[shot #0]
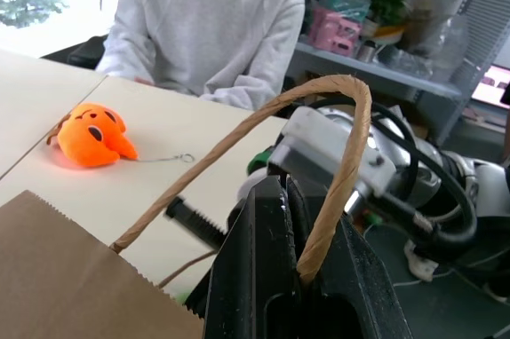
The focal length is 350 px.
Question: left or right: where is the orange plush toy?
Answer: left

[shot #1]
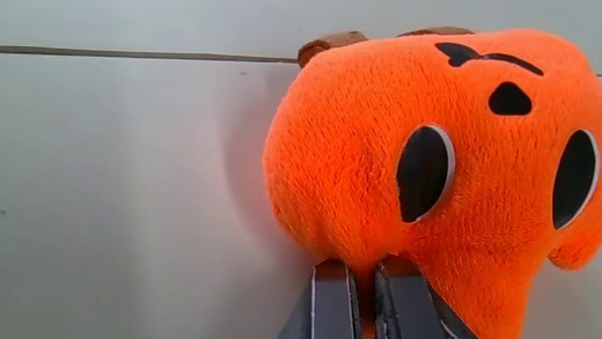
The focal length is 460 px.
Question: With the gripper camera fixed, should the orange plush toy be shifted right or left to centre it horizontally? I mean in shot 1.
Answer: left

